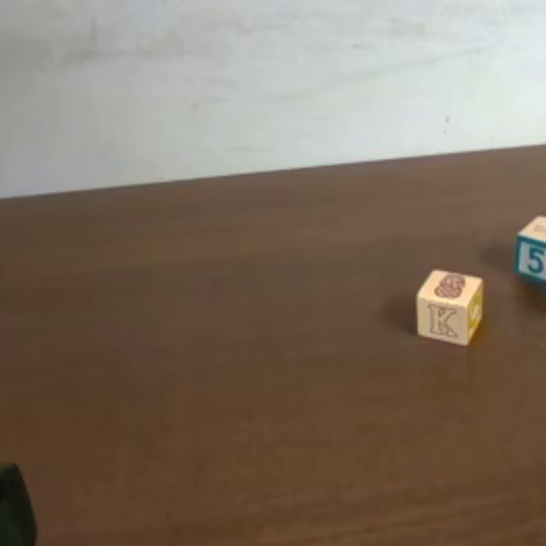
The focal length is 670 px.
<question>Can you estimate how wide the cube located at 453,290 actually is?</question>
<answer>Around 1.4in</answer>
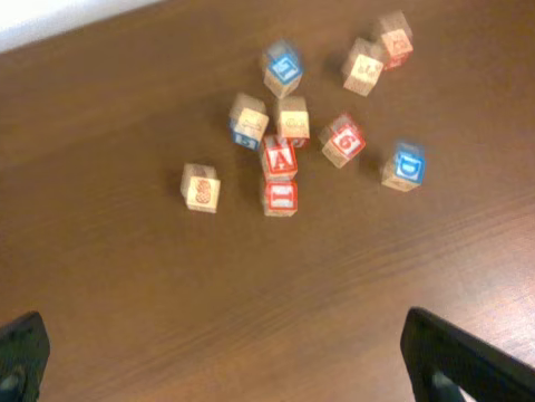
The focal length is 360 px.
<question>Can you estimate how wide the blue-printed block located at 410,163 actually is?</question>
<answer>Around 1.3in</answer>
